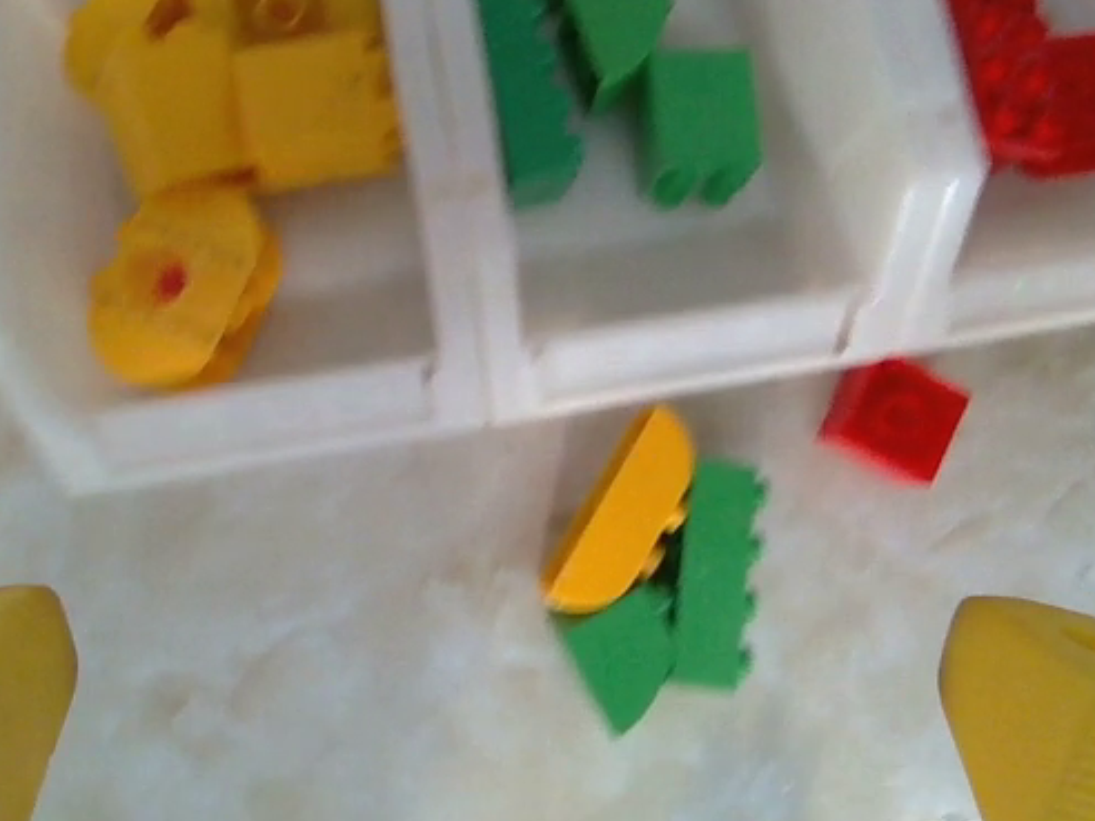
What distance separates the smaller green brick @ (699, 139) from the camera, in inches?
Depth: 10.4 inches.
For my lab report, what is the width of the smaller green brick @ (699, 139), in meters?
Approximately 0.035 meters.
